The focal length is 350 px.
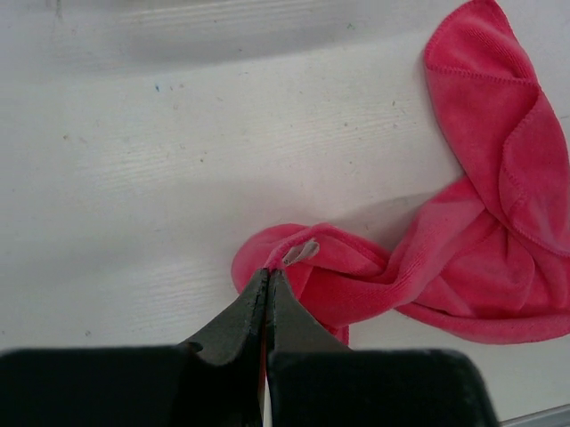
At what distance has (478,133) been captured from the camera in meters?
0.278

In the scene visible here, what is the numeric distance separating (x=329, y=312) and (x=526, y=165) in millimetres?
195

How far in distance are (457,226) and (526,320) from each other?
0.112m

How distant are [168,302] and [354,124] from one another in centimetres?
20.8

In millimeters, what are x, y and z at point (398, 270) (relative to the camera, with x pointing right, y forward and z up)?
(81, 259, -41)

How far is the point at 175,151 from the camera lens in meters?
0.268

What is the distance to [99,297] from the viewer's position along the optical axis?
10.70 inches

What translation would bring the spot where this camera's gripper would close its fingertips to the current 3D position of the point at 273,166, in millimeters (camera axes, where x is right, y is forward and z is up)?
(-5, 130, 64)

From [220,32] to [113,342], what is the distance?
25.8 cm

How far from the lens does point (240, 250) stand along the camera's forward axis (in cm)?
27.7

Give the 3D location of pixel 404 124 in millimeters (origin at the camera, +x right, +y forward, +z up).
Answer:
(95, 287, 77)

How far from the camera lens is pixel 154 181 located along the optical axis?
0.880 feet

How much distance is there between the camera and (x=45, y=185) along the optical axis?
0.850 feet

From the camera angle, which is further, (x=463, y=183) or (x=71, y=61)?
(x=463, y=183)

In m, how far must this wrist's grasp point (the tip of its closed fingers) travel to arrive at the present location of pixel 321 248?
0.095

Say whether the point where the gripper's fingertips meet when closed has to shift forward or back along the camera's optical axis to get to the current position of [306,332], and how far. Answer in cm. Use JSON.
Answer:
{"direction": "back", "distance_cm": 6.6}

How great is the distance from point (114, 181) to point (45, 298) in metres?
0.107

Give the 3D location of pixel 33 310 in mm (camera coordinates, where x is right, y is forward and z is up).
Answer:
(-200, 267, -73)

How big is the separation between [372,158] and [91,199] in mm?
225

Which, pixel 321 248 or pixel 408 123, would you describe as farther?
pixel 408 123

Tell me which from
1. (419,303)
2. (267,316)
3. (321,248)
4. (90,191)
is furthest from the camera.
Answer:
(419,303)

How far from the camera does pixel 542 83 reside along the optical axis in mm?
298

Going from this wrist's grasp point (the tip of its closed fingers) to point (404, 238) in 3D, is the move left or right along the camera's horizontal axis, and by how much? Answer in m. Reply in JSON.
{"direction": "right", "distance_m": 0.099}

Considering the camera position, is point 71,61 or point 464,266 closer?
point 71,61

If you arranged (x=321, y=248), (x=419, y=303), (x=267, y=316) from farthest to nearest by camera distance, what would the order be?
1. (x=419, y=303)
2. (x=321, y=248)
3. (x=267, y=316)

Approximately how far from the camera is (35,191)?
259mm

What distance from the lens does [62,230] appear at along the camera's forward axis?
0.264 metres
